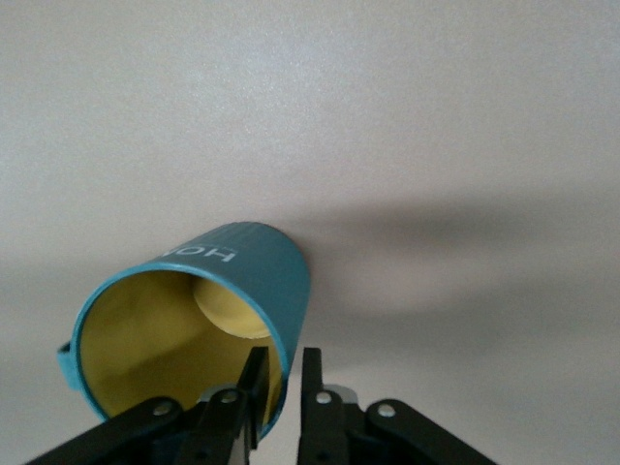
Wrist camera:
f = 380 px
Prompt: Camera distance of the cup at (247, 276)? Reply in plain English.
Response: 14.5 centimetres from the camera.

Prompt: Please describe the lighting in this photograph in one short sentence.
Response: The lighting is soft and somewhat dim, with blurred shadows falling across the pale surface.

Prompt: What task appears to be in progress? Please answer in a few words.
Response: Grasping a cup by its rim.

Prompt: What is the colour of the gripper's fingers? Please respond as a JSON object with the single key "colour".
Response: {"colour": "black"}

